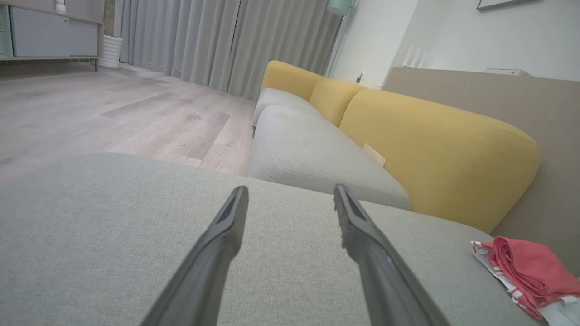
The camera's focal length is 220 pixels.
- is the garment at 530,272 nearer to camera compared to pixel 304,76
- Yes
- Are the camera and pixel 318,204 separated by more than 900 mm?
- No
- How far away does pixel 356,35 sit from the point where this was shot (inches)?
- 104.1 in
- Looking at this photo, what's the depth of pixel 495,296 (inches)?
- 13.4 in
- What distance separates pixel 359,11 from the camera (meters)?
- 2.744 m
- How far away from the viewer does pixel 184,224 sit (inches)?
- 11.3 in
